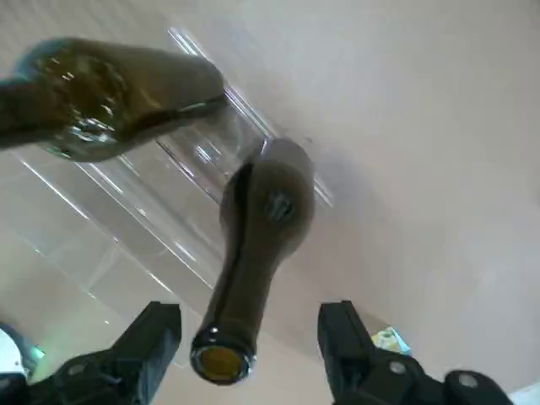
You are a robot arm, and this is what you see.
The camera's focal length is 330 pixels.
camera-to-spot at (224, 59) distance ... 39.3 cm
the spot at (149, 115) range from camera ... 20.7 cm
camera-to-spot at (39, 116) distance ... 14.7 cm
the spot at (523, 374) to the spot at (224, 59) dist ... 66.0 cm
depth of the spot at (478, 16) ... 35.9 cm
